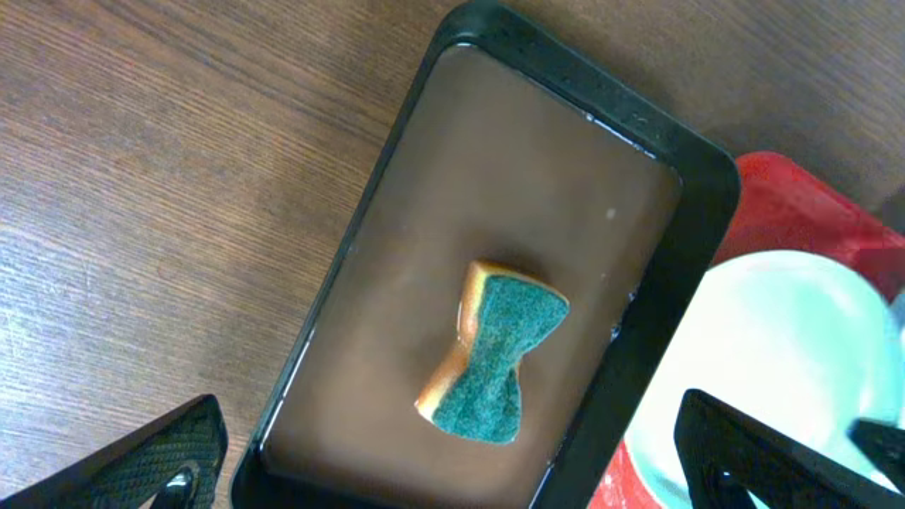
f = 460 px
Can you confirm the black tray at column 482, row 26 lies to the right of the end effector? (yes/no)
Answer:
yes
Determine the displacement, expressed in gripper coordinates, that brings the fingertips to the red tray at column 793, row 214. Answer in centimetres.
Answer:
right by 23.3 centimetres, down by 4.0 centimetres, forward by 22.3 centimetres
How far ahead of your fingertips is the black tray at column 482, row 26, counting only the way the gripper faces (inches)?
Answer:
approx. 7.2 inches
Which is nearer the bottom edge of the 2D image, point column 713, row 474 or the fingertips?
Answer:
point column 713, row 474
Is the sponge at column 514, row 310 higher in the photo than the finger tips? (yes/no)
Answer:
yes
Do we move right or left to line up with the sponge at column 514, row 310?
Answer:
right
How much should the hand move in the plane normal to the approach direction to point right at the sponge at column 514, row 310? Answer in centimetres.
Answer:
right by 3.0 centimetres, down by 5.8 centimetres
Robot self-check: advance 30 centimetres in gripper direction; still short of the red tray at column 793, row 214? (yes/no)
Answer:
no
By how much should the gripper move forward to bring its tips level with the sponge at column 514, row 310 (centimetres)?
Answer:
approx. 13.0 centimetres
